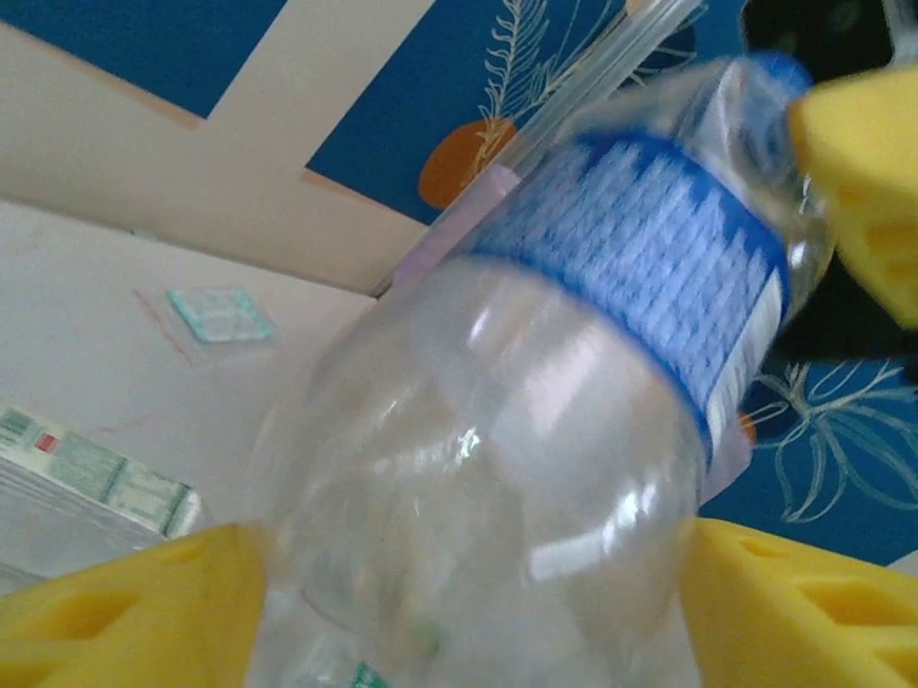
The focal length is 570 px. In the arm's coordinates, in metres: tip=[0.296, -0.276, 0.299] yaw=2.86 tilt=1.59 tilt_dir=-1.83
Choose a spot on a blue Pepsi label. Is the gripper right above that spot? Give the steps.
Blue Pepsi label: at (620, 218)
Where the gripper would land: (469, 553)
Gap right in the image ≈ -0.012 m (measured in the arm's xy plane; from this camera angle, the point appears right of the landing spot)
Gap up in the image ≈ 0.034 m
Image right, in the arm's axes = (cos(yaw), sin(yaw)) = (cos(2.86), sin(2.86)) = (-0.961, 0.278)
Image up, in the arm's axes = (-sin(yaw), cos(yaw)) = (-0.278, -0.961)
Move = gap right × image right + gap up × image up = -0.012 × (-0.961, 0.278) + 0.034 × (-0.278, -0.961) = (0.002, -0.036) m
Goal = tip + move = (0.296, -0.276) + (0.002, -0.036) = (0.298, -0.312) m
Length of the move = √(0.002² + (-0.036)²) = 0.036 m
Lined up (within 0.02 m)? 0.036 ≥ 0.02, so no
